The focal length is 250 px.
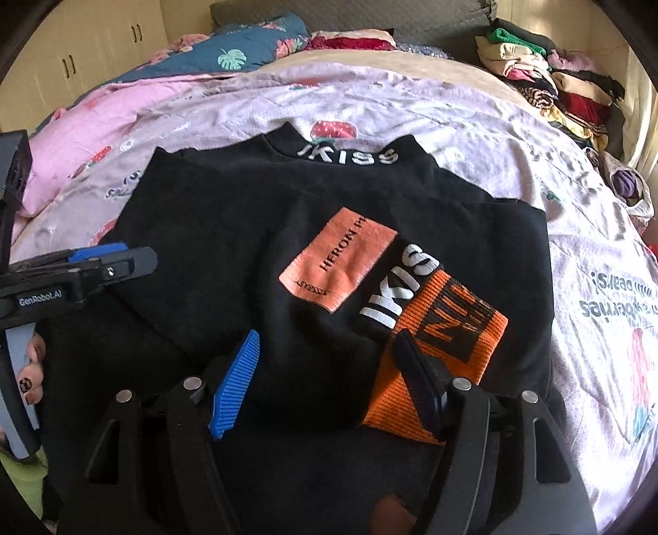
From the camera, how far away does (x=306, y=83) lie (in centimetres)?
41.8

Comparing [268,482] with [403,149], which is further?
[403,149]

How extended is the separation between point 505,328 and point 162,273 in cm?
21.1

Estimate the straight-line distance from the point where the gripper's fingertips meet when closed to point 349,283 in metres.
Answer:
0.032

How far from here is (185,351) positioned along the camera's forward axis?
0.389 ft

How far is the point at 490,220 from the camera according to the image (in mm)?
161

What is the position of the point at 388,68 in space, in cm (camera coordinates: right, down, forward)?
(20.3, -66.4, 62.0)

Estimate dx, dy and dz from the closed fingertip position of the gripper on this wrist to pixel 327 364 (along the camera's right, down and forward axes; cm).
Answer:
(-0.1, 0.6, -2.2)

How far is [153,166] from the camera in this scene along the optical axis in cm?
21.3

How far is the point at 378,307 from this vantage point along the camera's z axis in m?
0.124

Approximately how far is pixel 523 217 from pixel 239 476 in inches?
9.86

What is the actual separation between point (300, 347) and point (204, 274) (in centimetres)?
7.4

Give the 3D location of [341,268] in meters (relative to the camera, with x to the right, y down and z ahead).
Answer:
(0.008, -0.001, 0.143)

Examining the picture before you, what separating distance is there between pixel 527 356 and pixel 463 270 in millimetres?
68

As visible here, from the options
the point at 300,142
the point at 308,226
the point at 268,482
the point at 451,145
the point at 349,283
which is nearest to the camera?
the point at 268,482

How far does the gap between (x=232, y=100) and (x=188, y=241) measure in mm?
395

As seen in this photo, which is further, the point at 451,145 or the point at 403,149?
the point at 451,145

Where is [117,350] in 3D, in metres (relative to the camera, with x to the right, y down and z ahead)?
(-0.137, 0.053, 0.116)

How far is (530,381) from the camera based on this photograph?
0.301 ft

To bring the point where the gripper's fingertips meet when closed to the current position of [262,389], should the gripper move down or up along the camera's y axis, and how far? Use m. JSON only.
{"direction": "down", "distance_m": 0.020}

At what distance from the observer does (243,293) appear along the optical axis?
5.20 inches

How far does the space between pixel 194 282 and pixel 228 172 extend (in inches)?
4.64

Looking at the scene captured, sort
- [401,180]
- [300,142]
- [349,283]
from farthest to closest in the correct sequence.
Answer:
[300,142] > [401,180] > [349,283]

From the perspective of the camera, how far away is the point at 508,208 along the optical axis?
0.164 m

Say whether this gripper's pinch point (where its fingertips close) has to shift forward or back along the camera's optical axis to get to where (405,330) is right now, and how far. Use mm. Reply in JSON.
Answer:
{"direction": "back", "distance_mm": 23}

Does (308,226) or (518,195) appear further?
(518,195)

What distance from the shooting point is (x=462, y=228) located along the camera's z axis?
161 millimetres
